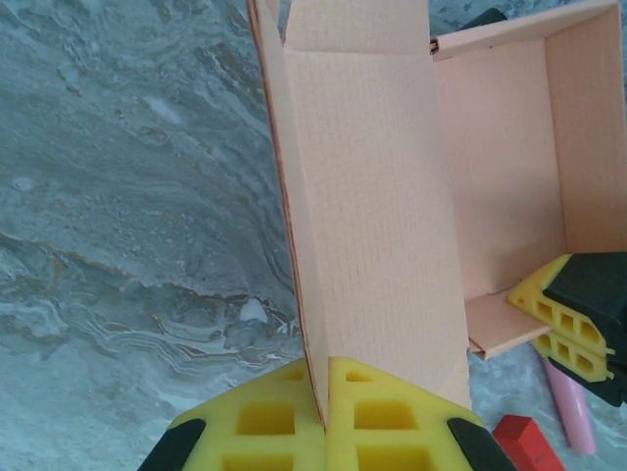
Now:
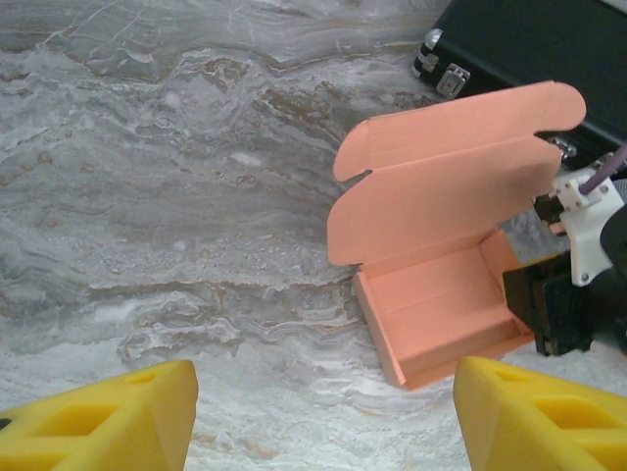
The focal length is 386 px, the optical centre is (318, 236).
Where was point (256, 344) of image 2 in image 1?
[85, 351]
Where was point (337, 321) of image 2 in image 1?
[210, 347]
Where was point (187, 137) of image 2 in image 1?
[92, 53]
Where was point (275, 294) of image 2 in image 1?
[139, 290]
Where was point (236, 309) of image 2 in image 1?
[74, 295]
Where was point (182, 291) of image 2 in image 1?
[1, 248]
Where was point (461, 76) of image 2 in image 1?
hidden
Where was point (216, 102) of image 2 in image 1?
[149, 28]
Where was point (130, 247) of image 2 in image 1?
out of view
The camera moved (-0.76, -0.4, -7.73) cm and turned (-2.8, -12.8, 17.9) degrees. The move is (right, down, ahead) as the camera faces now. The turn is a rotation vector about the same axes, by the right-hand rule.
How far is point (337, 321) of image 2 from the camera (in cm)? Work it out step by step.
Match in image 1: (210, 347)
Lens distortion: small
Without the rotation = (210, 347) rotated by (2.8, 12.8, -17.9) degrees = (333, 338)
Shift in y = 338 - 321 = 17 px
Pixels from centre = 338 - 236 = 102 px
Depth = (focal length * move down - pixels from centre * move ahead) / shift = (386 * (-0.4) - 102 * (-7.73)) / 17 = (-154.4 - (-788.46)) / 17 = 634.06 / 17 = 37.3 cm
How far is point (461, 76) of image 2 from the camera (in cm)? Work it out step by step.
Match in image 1: hidden, so can't triangulate
Depth by eye: about 42.8 cm
